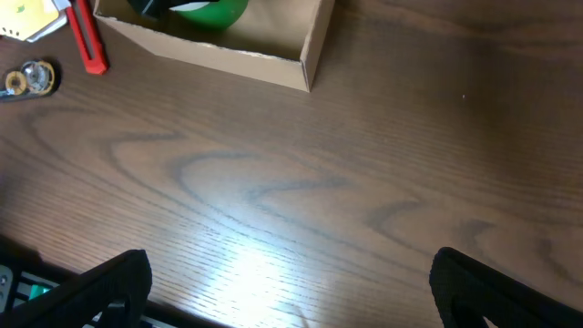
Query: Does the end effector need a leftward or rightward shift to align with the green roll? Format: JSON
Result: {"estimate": "left"}
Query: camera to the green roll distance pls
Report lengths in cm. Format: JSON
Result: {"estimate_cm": 30.1}
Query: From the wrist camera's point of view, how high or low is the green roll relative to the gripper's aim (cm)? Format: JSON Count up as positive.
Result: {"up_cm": 8.4}
